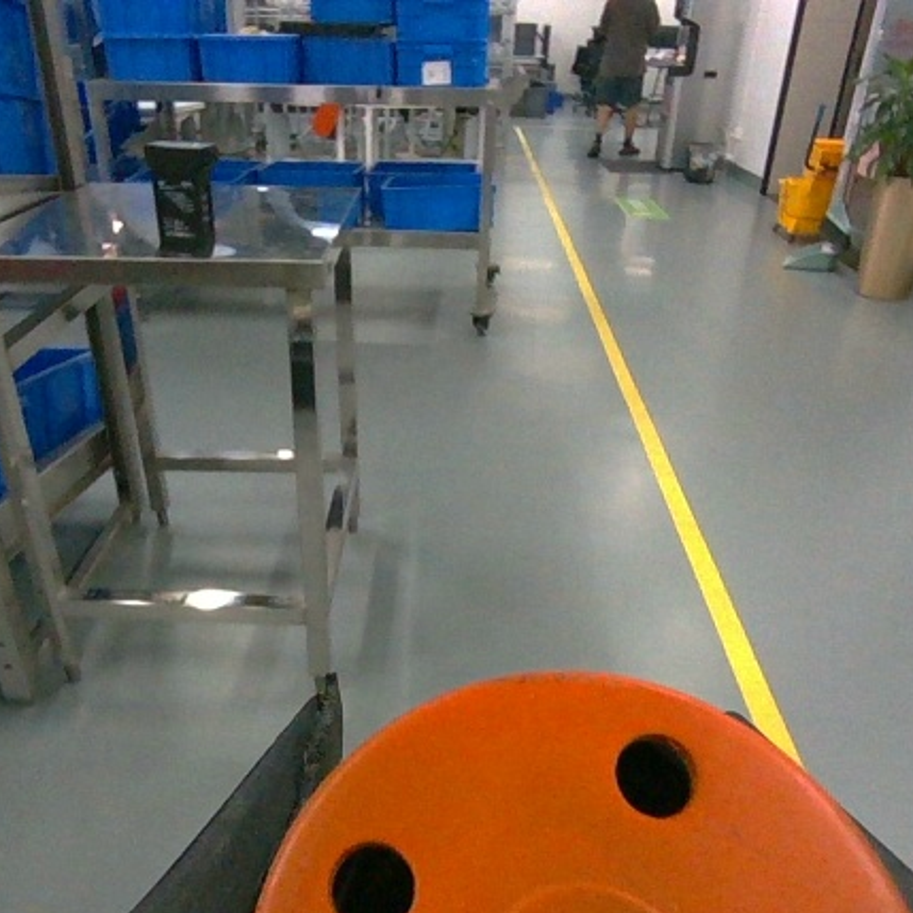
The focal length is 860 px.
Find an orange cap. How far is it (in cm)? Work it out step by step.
Location: (594, 873)
Edge pixels: (281, 847), (871, 847)
Size in pixels = 871 - 281 = 590 px
Real size ≈ 4.9 cm
Depth = focal length · real size / size in pixels = 860 · 4.9 / 590 = 7.1 cm
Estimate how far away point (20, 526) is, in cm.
141.5
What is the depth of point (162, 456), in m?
2.00
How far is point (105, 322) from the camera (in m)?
1.78
